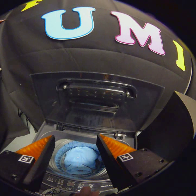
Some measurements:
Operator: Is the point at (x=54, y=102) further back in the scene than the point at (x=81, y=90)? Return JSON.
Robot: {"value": true}
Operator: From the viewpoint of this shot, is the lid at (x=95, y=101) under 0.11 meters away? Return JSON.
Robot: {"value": false}
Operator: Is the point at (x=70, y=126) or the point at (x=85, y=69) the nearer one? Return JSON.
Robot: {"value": "point at (x=70, y=126)"}
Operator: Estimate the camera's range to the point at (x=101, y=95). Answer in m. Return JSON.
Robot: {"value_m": 0.218}
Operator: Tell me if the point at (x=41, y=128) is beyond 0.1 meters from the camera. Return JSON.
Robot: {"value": true}
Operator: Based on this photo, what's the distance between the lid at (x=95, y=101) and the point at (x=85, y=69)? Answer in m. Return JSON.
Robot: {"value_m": 0.329}
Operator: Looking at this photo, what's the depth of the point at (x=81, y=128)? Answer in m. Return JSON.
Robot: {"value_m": 0.286}
